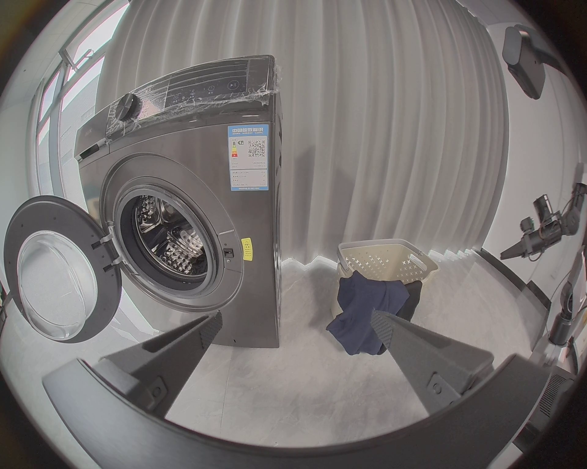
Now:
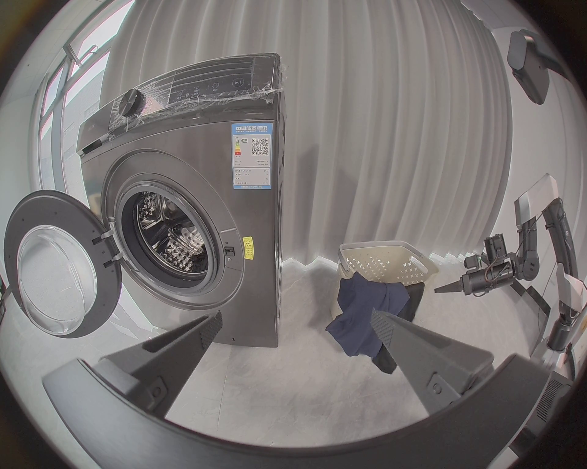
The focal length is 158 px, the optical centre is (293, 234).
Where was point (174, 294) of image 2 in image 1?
[174, 297]
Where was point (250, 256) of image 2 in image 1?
[249, 258]
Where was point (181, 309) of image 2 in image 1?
[181, 311]
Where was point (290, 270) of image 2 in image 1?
[290, 271]
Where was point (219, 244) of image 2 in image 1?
[217, 246]
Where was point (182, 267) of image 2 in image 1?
[182, 270]
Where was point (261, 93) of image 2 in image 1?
[256, 95]
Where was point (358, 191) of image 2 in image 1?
[355, 190]
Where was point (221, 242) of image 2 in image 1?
[220, 244]
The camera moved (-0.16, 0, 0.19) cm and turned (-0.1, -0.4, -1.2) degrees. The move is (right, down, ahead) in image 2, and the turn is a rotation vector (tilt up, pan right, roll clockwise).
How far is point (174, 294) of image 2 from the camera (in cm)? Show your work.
In image 1: (174, 297)
Lens distortion: too large to triangulate
Estimated depth ≈ 40.4 cm
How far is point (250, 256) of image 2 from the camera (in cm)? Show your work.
In image 1: (249, 258)
Lens distortion: small
Without the rotation = (249, 258) rotated by (0.1, 0.4, 1.2) degrees = (250, 257)
Disparity in y = 257 − 256 = 1 px, too small to triangulate
Estimated depth ≈ 32.8 cm
